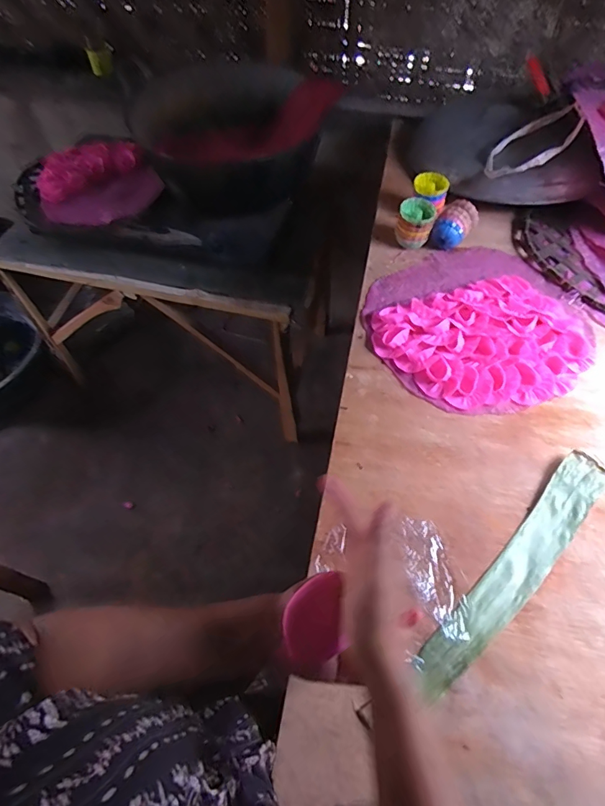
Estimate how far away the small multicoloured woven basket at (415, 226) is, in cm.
80.2
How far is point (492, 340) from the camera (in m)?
0.692
